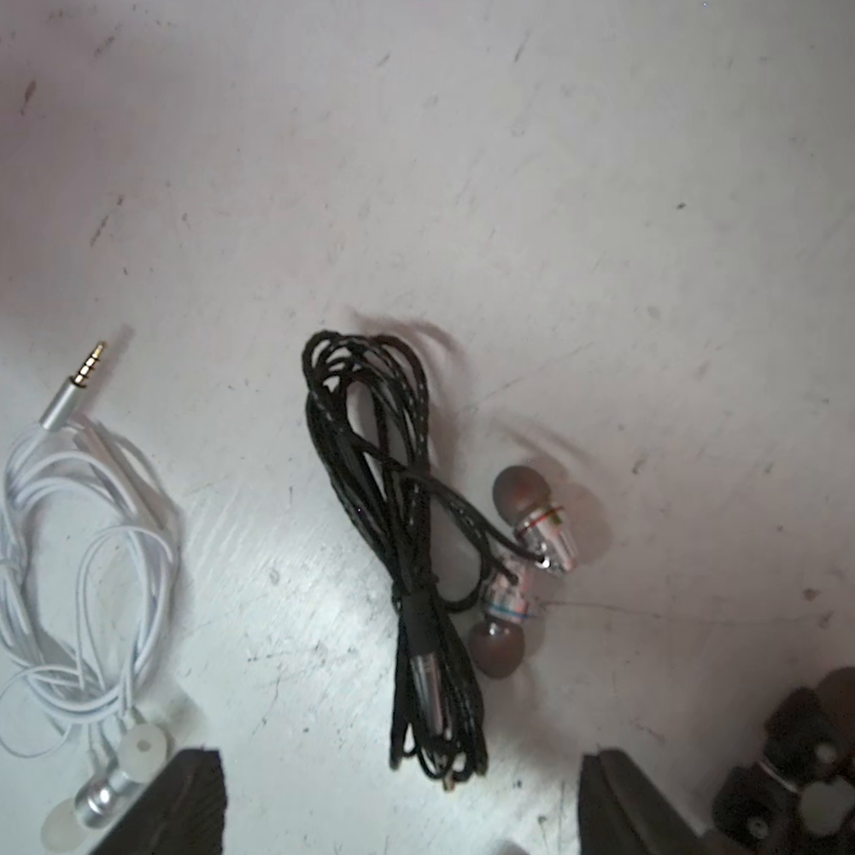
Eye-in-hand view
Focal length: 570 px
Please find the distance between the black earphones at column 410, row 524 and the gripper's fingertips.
roughly 0.050 meters

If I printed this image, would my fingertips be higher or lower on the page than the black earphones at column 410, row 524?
lower

